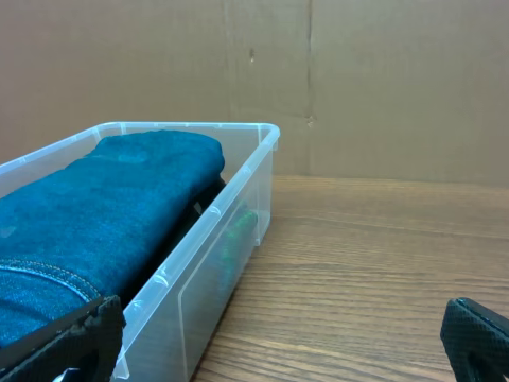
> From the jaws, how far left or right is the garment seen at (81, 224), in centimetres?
Roughly 15.6 centimetres to the left for the garment seen at (81, 224).
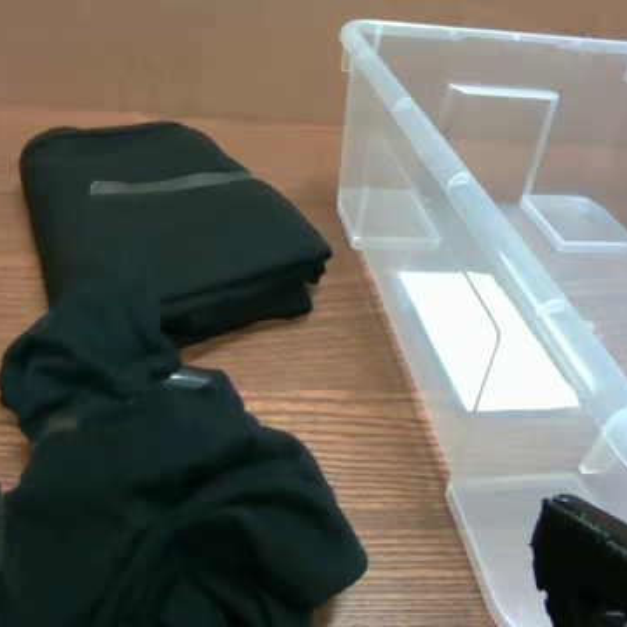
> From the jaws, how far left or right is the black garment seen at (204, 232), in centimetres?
Roughly 4.1 centimetres to the left for the black garment seen at (204, 232).
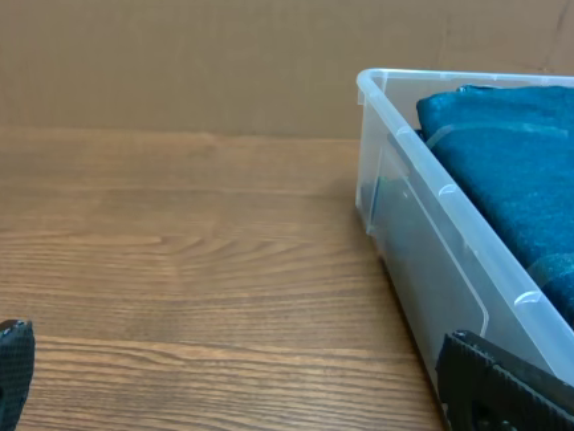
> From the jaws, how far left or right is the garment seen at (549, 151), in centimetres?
Roughly 20.8 centimetres to the right for the garment seen at (549, 151).
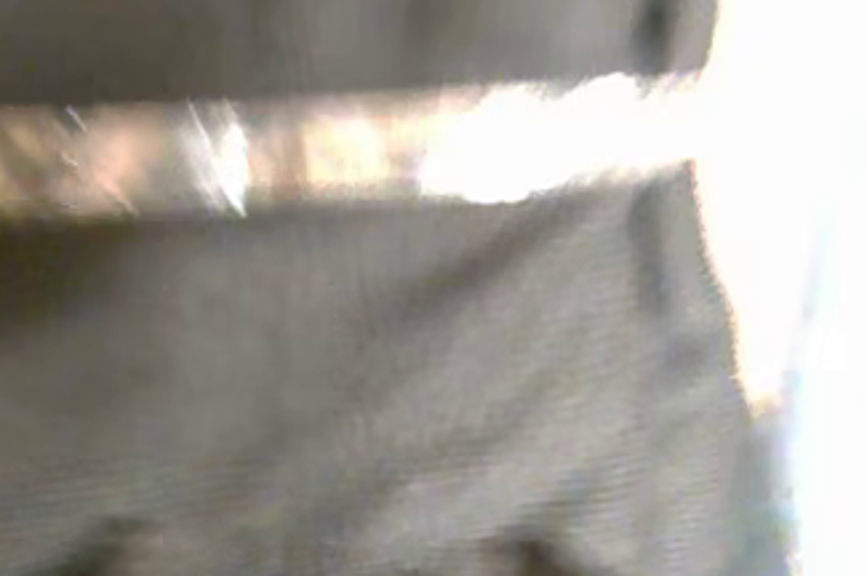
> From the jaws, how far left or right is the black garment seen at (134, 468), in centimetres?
Roughly 3.7 centimetres to the left for the black garment seen at (134, 468).
